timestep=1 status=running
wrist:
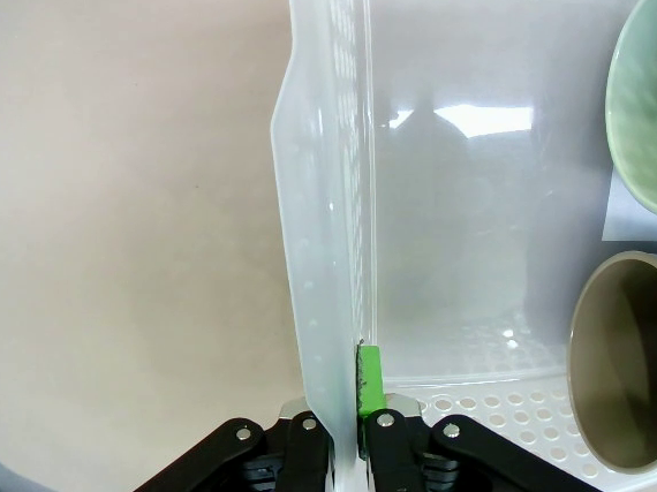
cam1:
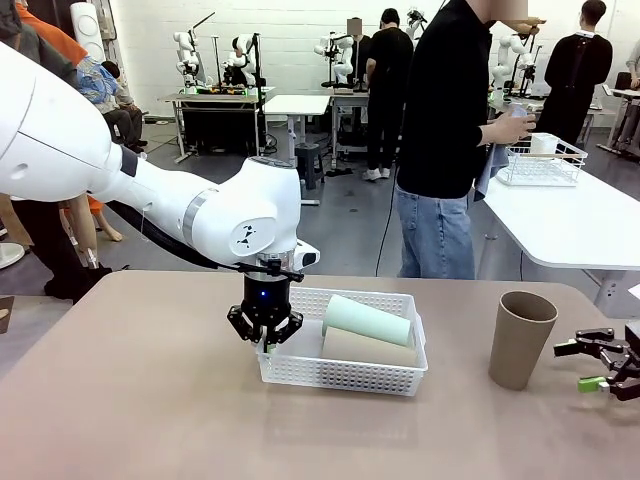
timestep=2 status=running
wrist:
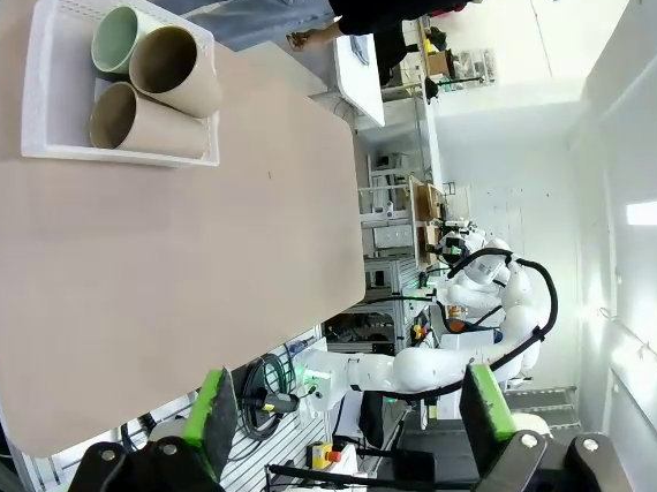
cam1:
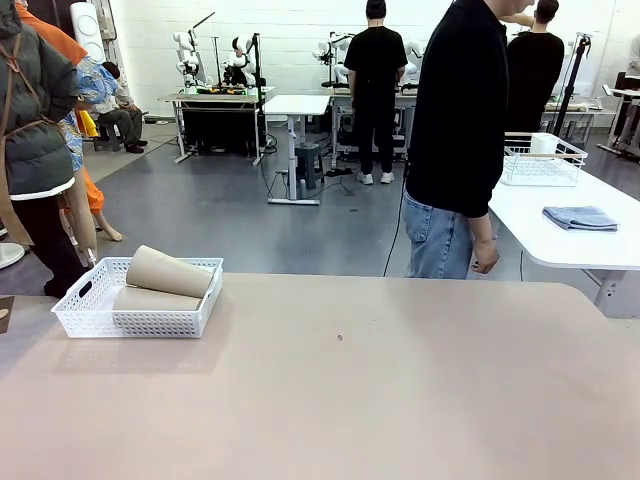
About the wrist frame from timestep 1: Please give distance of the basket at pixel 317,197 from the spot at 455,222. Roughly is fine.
11cm
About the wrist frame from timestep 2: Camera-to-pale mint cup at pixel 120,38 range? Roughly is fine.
44cm
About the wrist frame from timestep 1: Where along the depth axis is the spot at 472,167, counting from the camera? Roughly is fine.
17cm
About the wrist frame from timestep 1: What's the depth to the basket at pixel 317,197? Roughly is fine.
8cm
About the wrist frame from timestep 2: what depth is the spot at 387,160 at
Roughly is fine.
534cm
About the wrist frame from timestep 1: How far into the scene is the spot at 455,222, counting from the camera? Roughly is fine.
18cm
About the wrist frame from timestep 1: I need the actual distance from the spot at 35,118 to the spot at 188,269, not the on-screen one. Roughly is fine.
12cm
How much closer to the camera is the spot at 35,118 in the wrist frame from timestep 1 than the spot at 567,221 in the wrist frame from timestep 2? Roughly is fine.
475cm
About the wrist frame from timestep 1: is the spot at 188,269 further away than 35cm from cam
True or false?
False
